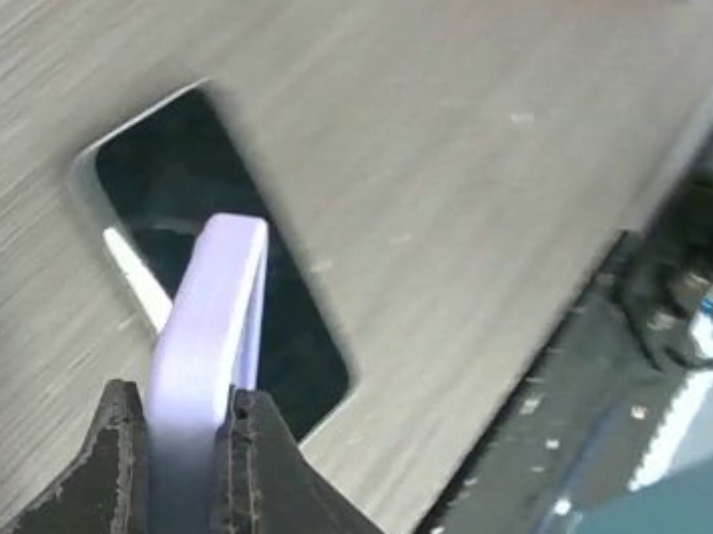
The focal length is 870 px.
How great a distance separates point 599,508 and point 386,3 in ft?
0.954

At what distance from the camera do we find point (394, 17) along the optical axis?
40.4 centimetres

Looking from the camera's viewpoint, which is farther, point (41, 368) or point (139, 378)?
point (139, 378)

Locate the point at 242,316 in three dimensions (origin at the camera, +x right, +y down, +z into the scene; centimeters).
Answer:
(-1.9, 0.8, 13.8)

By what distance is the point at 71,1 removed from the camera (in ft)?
0.960

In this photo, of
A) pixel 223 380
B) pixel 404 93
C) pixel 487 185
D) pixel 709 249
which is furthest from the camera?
pixel 709 249

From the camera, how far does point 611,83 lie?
52.5cm

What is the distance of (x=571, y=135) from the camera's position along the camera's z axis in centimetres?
49.8

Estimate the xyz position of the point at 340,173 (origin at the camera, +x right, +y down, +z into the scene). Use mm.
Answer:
(-9, -40, 379)

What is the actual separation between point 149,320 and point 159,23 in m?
0.111

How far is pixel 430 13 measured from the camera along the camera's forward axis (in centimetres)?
42.1

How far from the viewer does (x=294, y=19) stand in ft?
1.191

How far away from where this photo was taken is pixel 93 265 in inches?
11.67

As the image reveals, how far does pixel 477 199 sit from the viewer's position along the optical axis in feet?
1.450

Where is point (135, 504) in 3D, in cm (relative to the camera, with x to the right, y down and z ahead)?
(-2.4, 2.6, 9.1)

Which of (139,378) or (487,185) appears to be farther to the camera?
(487,185)

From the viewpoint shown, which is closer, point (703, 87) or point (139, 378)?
point (139, 378)

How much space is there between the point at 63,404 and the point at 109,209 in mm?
70

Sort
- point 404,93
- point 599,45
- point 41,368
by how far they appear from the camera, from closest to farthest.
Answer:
point 41,368 < point 404,93 < point 599,45

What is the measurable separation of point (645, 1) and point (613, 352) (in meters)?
0.211

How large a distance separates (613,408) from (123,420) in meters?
0.440

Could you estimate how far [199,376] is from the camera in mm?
121

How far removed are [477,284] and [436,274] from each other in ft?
0.099
